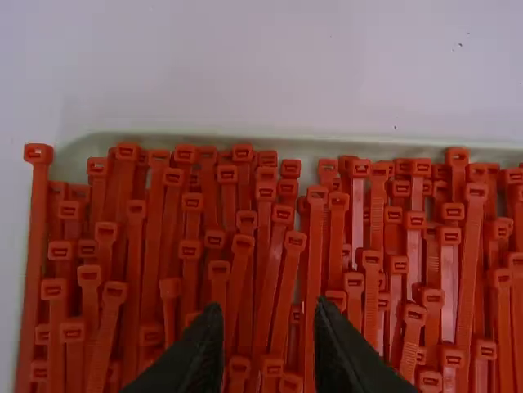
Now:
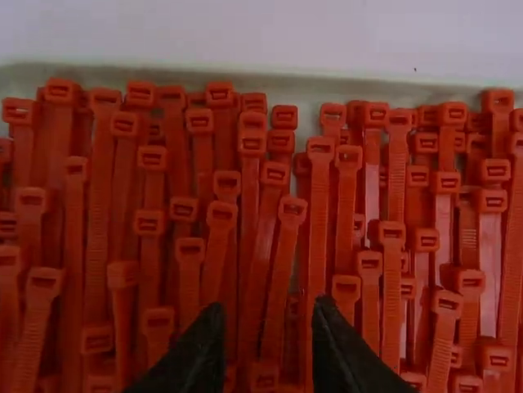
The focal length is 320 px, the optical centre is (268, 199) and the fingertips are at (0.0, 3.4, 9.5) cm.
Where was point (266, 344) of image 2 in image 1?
[274, 342]
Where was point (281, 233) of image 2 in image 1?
[286, 259]
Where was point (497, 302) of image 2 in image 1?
[455, 314]
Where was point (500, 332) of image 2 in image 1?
[457, 337]
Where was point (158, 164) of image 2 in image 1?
[196, 207]
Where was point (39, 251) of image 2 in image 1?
[110, 269]
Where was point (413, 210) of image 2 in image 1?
[389, 242]
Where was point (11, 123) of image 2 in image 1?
[91, 174]
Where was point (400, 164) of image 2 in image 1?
[379, 206]
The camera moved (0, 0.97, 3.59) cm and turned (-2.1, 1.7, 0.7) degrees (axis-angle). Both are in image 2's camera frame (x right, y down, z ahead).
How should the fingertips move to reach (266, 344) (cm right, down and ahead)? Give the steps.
Match in image 1: (274, 342)
Lens distortion: small
Corrected for the turn = (274, 342) rotated by (2.1, -1.7, -0.7) degrees = (266, 328)
Disparity in y = 328 − 344 = -16 px
Pixels from centre = 328 − 199 = 129 px
Depth = (focal length × move down − pixels from centre × move ahead) / disparity = (320 × 0.97 − 129 × 3.59) / (-16) = (310.4 − 463.11) / (-16) = -152.71 / (-16) = 9.5 cm
Right of the camera = (x − centre x) × depth / focal length = (266 − 268) × 9.5 / 320 = -0.1 cm
Down from the camera = (y − centre y) × depth / focal length = (344 − 199) × 9.5 / 320 = 4.3 cm
Offset = (right, down, depth) − fingertips = (-0.1, 4.3, 9.5) − (0.0, 3.4, 9.5) = (-0.1, 0.9, 0.0) cm
Is that point where the fingertips would close? yes
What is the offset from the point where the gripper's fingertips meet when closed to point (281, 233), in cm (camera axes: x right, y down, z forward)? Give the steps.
Match in image 1: (286, 259)
Lens distortion: small
Corrected for the turn = (286, 259) rotated by (2.1, -1.7, -0.7) degrees = (277, 247)
Disparity in y = 247 − 233 = 14 px
Pixels from centre = 247 − 199 = 48 px
Depth = (focal length × move down − pixels from centre × move ahead) / disparity = (320 × 0.97 − 48 × 3.59) / 14 = (310.4 − 172.32) / 14 = 138.08 / 14 = 9.9 cm
Right of the camera = (x − centre x) × depth / focal length = (281 − 268) × 9.9 / 320 = 0.4 cm
Down from the camera = (y − centre y) × depth / focal length = (233 − 199) × 9.9 / 320 = 1.1 cm
Offset = (right, down, depth) − fingertips = (0.4, 1.1, 9.9) − (0.0, 3.4, 9.5) = (0.4, -2.3, 0.4) cm
Is that point where the fingertips would close? no
